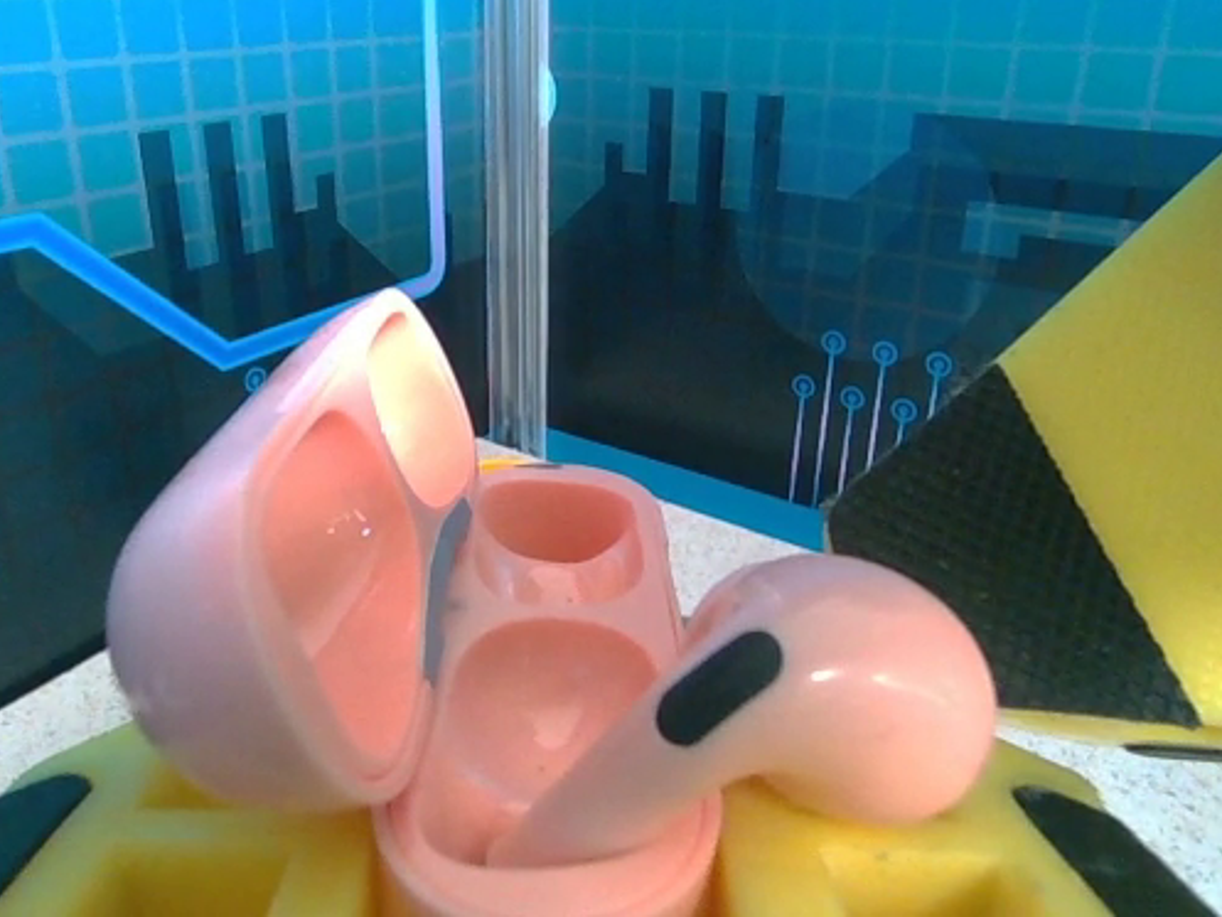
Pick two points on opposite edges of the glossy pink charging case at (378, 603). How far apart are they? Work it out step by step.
Actual span: about 4.5 cm
Opposite edges: (198, 456), (708, 873)
Apparent span = sqrt((708 - 198)^2 + (873 - 456)^2) = 659 px
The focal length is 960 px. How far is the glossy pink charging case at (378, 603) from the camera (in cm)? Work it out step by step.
Distance = focal length * actual span / apparent span = 960 * 4.5 / 659 = 6.6 cm
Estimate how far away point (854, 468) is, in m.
0.705
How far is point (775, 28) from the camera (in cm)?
64.9
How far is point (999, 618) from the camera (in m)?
0.070
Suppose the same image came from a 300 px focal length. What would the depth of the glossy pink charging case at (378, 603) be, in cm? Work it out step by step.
Distance = focal length * actual span / apparent span = 300 * 4.5 / 659 = 2.0 cm
